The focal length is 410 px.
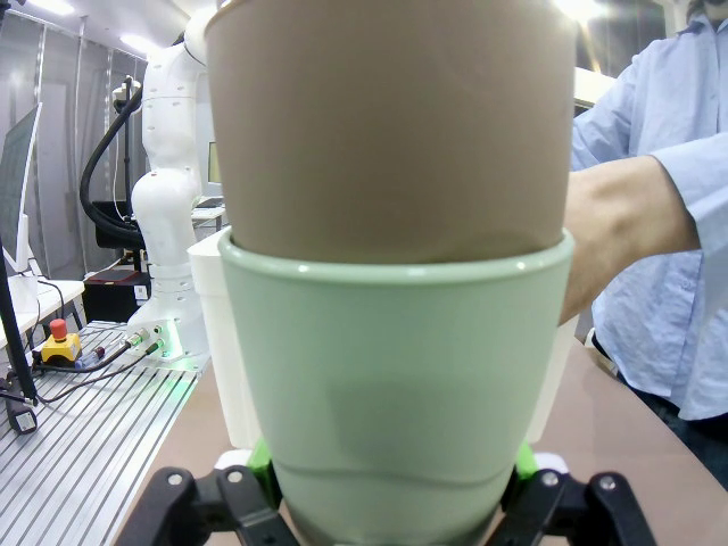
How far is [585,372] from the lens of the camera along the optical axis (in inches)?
21.44

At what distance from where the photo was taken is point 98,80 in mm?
3618

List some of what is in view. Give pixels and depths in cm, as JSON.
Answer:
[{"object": "green cup", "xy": [393, 375], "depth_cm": 6.6}]

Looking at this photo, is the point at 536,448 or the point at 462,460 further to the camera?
the point at 536,448

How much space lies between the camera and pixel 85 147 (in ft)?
12.161

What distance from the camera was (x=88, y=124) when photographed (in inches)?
144.08

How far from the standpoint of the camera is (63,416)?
56.8 centimetres

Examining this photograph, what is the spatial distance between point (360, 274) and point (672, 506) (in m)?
0.431

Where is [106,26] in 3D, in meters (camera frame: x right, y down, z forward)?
(-2.712, -2.736, 3.030)

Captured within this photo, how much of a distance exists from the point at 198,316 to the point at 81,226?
431.7 centimetres

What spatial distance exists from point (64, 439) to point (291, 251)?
0.715m

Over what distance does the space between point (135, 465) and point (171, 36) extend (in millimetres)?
4970

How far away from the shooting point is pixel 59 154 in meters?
3.212

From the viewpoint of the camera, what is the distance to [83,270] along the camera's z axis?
4046 mm

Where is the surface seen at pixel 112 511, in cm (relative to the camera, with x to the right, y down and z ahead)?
(-33.6, 29.9, 40.9)

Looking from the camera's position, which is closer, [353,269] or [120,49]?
[353,269]

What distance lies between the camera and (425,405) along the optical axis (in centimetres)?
6.8

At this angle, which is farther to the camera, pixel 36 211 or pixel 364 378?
pixel 36 211
